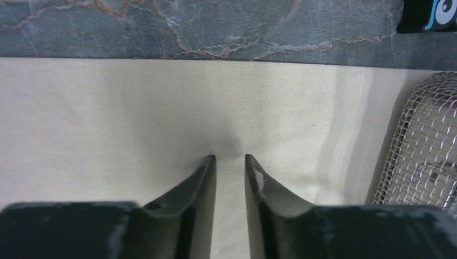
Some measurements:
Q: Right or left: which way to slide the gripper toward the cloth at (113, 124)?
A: left
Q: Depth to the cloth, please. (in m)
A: 0.126
